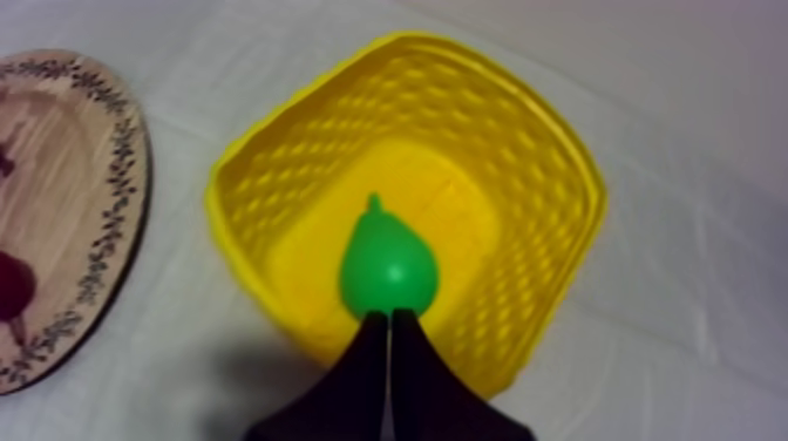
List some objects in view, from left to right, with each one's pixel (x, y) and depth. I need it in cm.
wooden plate: [75, 154], 27.9 cm
yellow plastic basket: [508, 202], 34.5 cm

